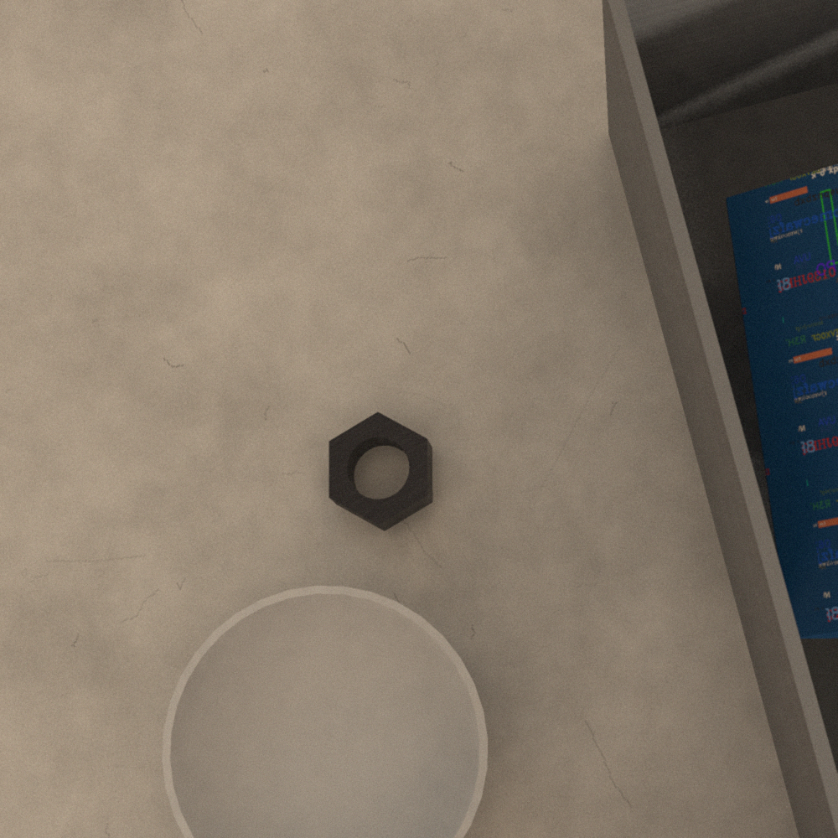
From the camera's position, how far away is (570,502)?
2.728 ft

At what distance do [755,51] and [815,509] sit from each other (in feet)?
0.586

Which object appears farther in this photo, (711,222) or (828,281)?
(711,222)

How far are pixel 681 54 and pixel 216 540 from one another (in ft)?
0.862

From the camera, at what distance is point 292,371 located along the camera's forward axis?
85.2 centimetres

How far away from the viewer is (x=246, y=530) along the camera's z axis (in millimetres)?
843

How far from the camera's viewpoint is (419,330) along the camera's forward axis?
2.788 ft

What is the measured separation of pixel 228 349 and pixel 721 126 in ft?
0.715

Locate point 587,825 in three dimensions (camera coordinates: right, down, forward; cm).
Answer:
(6.5, 15.5, 80.9)

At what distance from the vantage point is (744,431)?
826 mm

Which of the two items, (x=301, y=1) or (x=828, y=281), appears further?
(x=301, y=1)

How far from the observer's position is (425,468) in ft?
2.687

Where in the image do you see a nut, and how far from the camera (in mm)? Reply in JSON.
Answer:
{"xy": [369, 439], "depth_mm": 825}

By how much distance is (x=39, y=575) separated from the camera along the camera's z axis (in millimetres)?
848

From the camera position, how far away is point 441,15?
0.872 metres

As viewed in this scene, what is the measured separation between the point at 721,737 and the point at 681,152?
23.2cm

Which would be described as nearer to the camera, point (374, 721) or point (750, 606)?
point (750, 606)

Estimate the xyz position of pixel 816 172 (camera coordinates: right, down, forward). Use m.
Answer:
(0.138, -0.086, 0.734)
